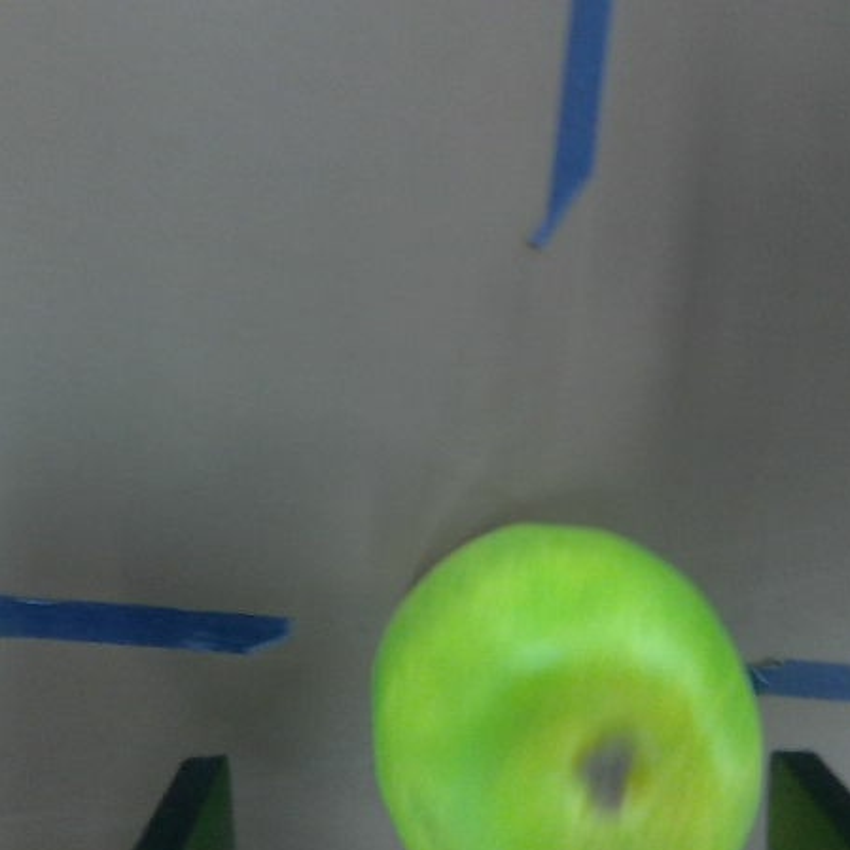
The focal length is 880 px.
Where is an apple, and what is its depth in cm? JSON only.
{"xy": [568, 756], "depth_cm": 17.7}
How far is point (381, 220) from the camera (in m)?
0.205
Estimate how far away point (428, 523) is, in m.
0.215
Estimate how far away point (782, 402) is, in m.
0.219
